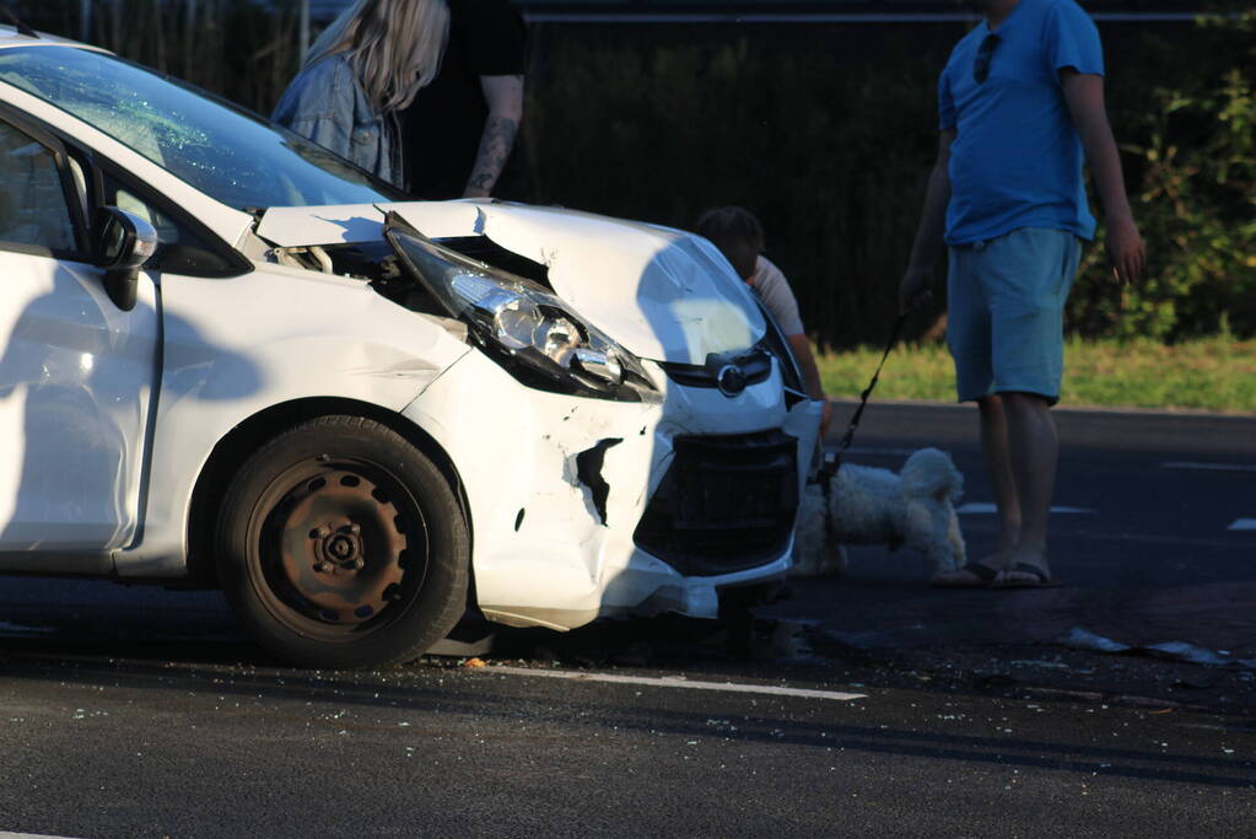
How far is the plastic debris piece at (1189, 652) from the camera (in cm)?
1174.6
